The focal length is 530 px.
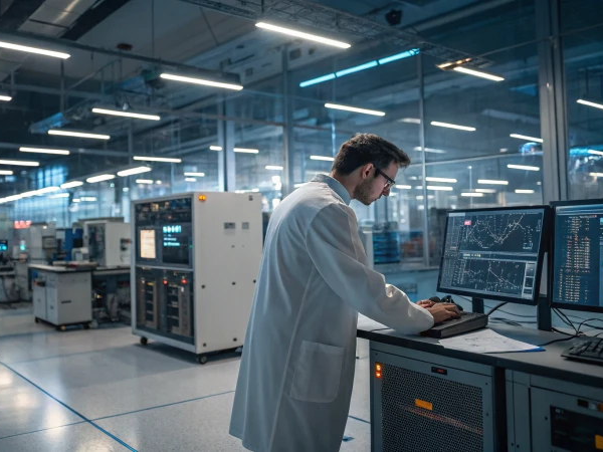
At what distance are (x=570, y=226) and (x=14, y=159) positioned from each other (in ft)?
52.5

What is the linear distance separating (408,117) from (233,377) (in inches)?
255

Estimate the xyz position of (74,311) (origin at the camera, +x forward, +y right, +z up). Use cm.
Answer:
(686, -288, -110)

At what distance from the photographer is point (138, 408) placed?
3767 millimetres

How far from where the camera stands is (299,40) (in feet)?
28.9

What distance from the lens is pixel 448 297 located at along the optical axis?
88.5 inches

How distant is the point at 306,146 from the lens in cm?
1101

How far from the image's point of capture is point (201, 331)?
5005 mm

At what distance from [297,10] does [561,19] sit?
124 inches

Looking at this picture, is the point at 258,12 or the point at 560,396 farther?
the point at 258,12

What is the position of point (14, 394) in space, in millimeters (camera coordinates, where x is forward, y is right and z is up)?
(4191, -2221, -1305)

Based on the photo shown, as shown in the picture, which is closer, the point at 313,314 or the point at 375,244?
the point at 313,314

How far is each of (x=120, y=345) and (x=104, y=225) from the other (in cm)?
217

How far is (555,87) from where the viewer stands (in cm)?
612

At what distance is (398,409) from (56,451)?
83.8 inches

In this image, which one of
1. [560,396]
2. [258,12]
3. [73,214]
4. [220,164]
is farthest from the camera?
[73,214]

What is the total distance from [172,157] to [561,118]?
9.08 meters

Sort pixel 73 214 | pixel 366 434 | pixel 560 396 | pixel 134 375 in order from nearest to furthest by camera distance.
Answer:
pixel 560 396 → pixel 366 434 → pixel 134 375 → pixel 73 214

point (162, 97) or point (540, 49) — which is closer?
point (540, 49)

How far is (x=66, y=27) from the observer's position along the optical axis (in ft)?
23.3

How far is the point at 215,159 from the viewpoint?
472 inches

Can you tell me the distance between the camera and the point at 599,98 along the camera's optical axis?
6.59 m

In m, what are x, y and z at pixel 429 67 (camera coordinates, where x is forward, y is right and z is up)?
(8.76, 2.15, 2.65)
